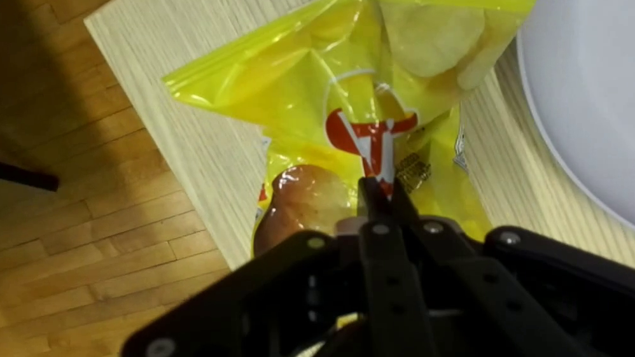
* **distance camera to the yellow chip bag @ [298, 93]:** 17 centimetres
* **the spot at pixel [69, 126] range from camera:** 124 centimetres
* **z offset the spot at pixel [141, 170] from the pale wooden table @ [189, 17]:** 98 centimetres
